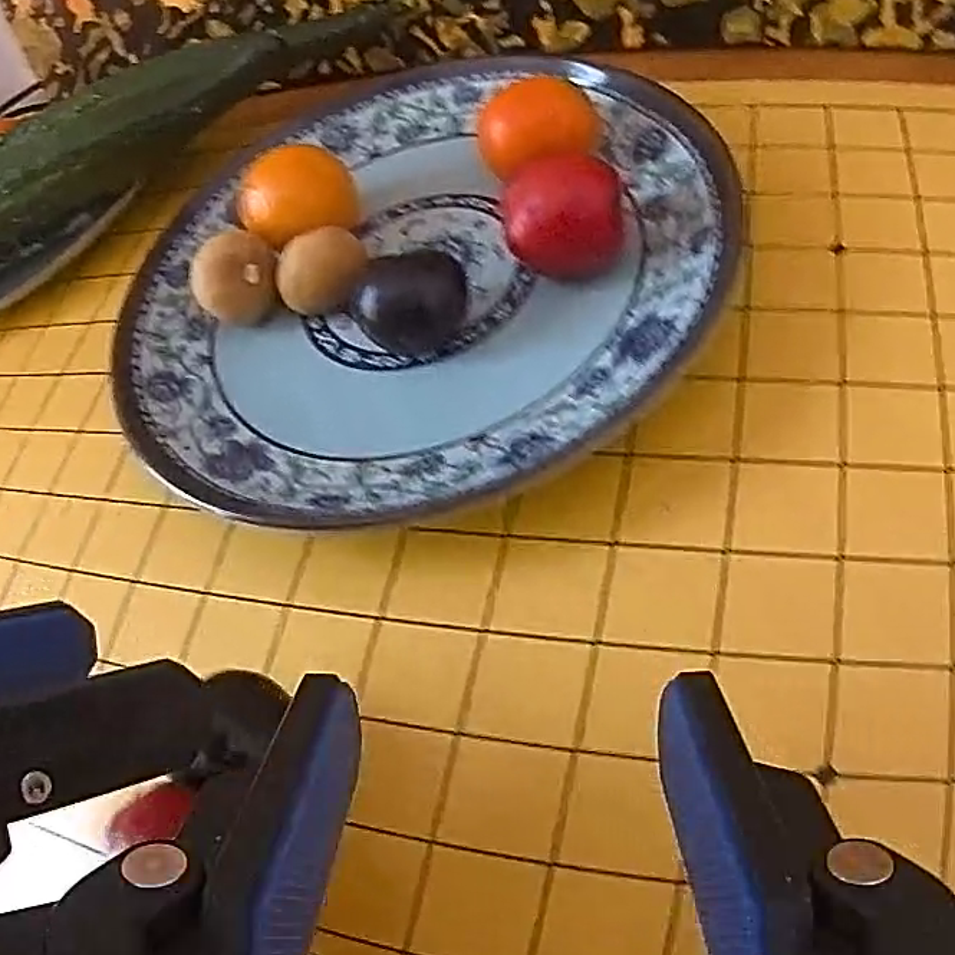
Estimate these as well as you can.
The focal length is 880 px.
If this photo were printed and then turned round through a half circle, which side would the blue-patterned plate at pixel (292, 421) be on, right or left?
Options: left | right
-> right
After rotating the image a quarter turn to the right, would the small tan fruit at pixel (323, 266) sit below or above the red fruit at pixel (563, 207)?
Options: below | above
-> above
If a robot asked for the leftmost of the small tan fruit at pixel (323, 266) and the red fruit at pixel (563, 207) picked the small tan fruit at pixel (323, 266), did it make a mistake?
Options: no | yes
-> no
